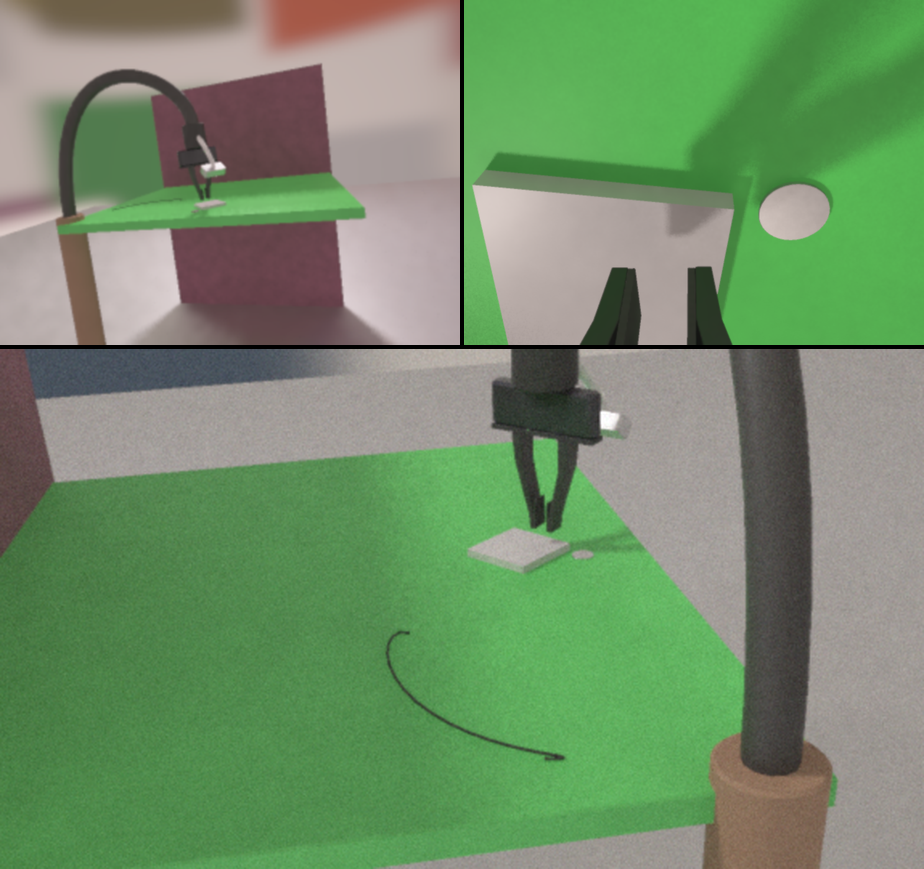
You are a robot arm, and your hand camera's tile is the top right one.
nearer of the coin at pixel [794, 210] and the spot at pixel [755, 66]: the spot at pixel [755, 66]
range to the tile at pixel [587, 236]: 0.146 m
the spot at pixel [487, 17] z distance from camera: 0.115 m
viewer distance to the spot at pixel [588, 74]: 0.123 m
the spot at pixel [513, 109] distance from viewpoint: 0.130 m
estimated depth of the spot at pixel [802, 21]: 0.114 m
viewer distance to the spot at pixel [641, 118]: 0.131 m
range to the spot at pixel [802, 33]: 0.116 m
